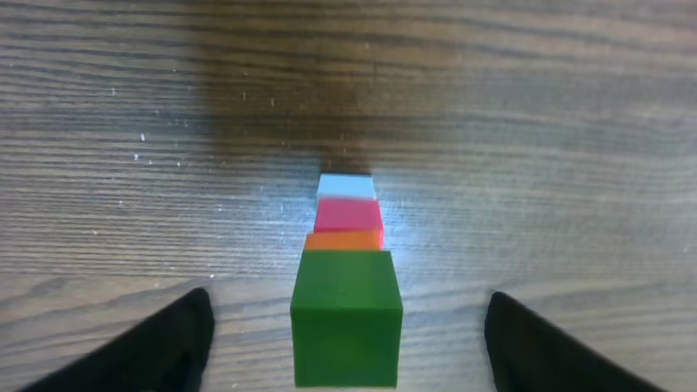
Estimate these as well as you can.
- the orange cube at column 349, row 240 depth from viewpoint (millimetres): 120
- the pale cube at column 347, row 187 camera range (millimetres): 163
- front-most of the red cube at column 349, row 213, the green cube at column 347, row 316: green cube
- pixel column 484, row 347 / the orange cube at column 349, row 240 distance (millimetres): 151
